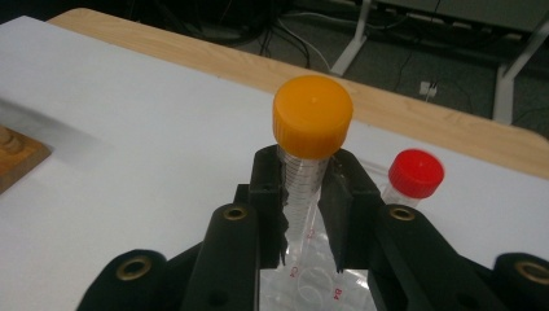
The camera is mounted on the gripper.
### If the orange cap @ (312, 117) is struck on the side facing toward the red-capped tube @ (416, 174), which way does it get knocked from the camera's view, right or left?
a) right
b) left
b)

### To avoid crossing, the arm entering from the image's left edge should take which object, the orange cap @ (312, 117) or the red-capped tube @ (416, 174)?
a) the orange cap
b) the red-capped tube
a)

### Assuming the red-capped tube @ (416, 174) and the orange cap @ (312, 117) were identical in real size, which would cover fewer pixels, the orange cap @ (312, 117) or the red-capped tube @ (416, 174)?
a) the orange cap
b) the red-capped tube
b)

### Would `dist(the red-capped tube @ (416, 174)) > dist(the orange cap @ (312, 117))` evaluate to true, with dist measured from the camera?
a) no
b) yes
b)

